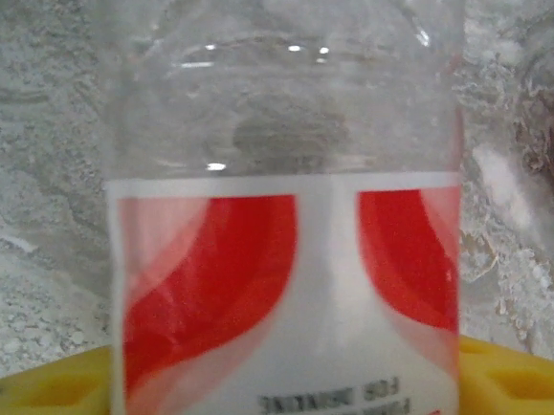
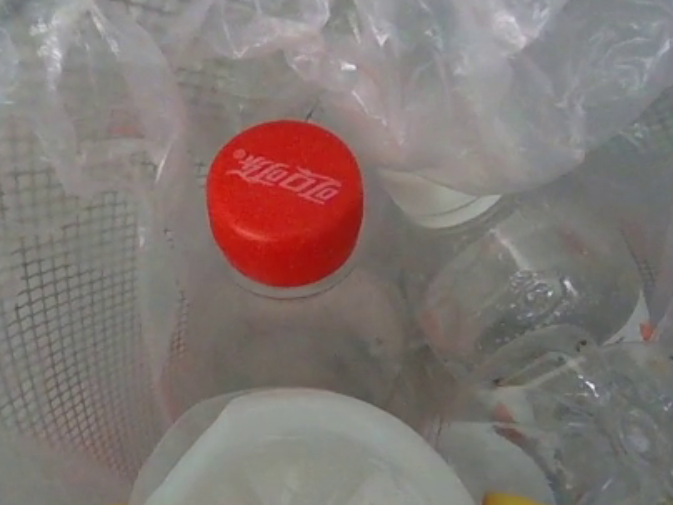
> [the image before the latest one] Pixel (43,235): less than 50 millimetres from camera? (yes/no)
No.
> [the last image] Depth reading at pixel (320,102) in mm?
It's 125 millimetres away.
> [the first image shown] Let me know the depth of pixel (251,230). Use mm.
Approximately 52 millimetres.
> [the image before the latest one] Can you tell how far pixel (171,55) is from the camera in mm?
That's 103 millimetres.
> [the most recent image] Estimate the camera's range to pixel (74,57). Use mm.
I'd say 101 millimetres.
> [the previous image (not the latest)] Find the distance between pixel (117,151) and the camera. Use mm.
The depth is 102 millimetres.
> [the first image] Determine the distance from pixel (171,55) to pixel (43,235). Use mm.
Roughly 59 millimetres in a straight line.
